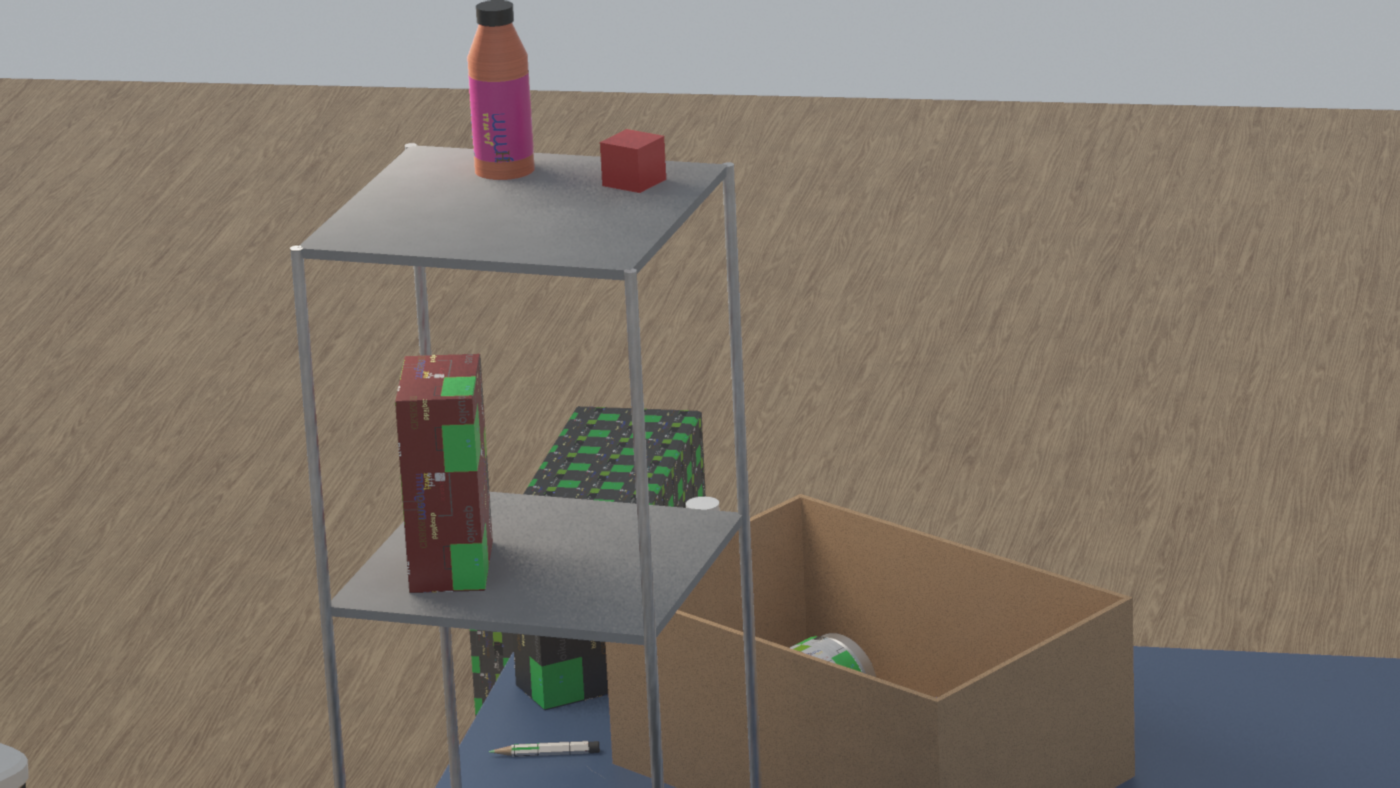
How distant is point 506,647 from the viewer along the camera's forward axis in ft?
18.612

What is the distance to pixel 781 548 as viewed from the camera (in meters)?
4.333

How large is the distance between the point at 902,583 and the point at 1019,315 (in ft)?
11.566

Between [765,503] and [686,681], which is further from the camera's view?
[765,503]

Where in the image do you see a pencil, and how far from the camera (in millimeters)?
(549, 749), 4249 millimeters

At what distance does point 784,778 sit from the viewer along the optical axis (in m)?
4.083

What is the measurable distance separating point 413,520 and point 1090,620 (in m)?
0.622

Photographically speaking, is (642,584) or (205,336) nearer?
(642,584)

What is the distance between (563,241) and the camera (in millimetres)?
3686

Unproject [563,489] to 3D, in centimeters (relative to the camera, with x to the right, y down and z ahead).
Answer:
(-16.8, 11.8, 590.4)

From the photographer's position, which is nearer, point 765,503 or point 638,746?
point 638,746

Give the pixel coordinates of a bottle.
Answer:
(500, 95)

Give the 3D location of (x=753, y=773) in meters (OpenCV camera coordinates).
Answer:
(0.045, 0.319, 4.033)

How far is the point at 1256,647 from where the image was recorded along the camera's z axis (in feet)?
21.513

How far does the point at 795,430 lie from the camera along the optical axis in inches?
289.86

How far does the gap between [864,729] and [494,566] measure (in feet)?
1.171

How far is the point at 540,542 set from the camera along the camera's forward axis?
12.832 ft

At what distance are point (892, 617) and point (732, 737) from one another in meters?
0.257

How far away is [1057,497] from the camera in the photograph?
707.3cm
